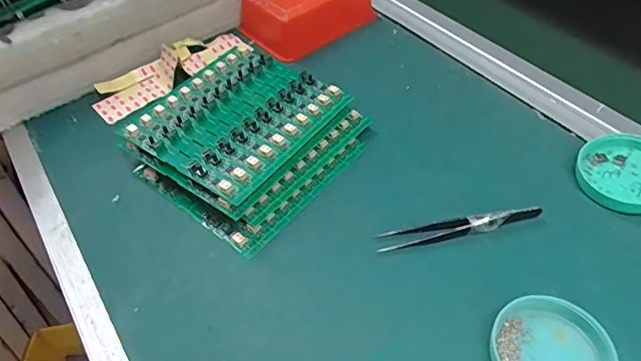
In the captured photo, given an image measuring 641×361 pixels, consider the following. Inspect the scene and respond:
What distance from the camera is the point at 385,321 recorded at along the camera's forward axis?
1.017ft

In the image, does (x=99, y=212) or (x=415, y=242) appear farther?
(x=99, y=212)

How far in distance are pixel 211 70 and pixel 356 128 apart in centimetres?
14.4

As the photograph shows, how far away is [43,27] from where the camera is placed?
43.9 cm

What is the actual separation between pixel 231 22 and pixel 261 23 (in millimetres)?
42

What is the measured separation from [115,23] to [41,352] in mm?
776

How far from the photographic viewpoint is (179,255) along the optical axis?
0.349 m

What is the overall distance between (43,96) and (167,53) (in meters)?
0.121

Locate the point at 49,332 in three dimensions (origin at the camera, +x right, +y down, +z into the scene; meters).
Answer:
(-0.530, 0.297, 0.957)

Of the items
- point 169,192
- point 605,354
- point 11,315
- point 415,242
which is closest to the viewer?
point 605,354

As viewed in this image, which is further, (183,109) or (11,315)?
(11,315)

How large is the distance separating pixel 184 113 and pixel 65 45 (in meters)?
0.145

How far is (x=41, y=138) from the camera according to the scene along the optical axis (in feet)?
1.468

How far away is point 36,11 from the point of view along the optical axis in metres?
0.441

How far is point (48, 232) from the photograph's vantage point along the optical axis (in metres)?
0.372

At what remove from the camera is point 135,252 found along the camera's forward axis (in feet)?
1.170

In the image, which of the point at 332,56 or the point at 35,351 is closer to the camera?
the point at 332,56

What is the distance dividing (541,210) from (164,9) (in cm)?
38.6

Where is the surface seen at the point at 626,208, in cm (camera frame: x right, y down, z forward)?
(21.9, 2.0, 35.0)

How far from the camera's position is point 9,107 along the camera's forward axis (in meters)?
0.443

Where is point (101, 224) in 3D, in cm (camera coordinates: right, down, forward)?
(-17.2, 3.4, 38.4)

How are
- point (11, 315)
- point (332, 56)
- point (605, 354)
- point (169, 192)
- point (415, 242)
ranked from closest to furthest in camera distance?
point (605, 354), point (415, 242), point (169, 192), point (332, 56), point (11, 315)

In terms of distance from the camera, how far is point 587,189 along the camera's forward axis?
1.188 ft
